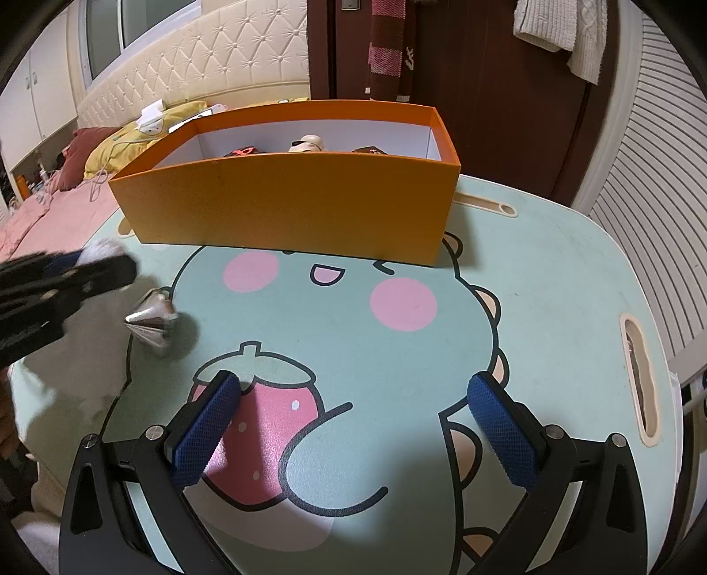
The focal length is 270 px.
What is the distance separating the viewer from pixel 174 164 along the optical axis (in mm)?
197

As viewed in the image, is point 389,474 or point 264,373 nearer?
point 389,474

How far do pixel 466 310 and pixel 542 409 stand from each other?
0.07 m

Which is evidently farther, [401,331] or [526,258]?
[526,258]

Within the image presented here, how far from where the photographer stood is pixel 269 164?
0.372ft

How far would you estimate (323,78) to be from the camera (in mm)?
555

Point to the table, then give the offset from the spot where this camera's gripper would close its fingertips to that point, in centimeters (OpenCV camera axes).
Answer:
(553, 274), offset (14.4, -5.2, 2.7)

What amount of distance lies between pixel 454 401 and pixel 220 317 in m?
0.12

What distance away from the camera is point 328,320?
0.14 metres

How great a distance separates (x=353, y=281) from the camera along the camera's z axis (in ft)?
0.50

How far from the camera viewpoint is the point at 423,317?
0.447 ft

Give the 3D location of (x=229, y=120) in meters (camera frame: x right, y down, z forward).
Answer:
(-0.115, -0.168, 0.201)

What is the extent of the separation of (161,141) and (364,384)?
258mm

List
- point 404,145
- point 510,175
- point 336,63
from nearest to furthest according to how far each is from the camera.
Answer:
1. point 404,145
2. point 336,63
3. point 510,175

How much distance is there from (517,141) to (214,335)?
2.483 feet

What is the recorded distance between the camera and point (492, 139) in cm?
54.7

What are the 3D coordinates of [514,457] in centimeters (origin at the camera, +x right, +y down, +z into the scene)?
(5.2, 5.1, 6.4)

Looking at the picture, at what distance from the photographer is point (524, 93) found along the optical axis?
411 millimetres
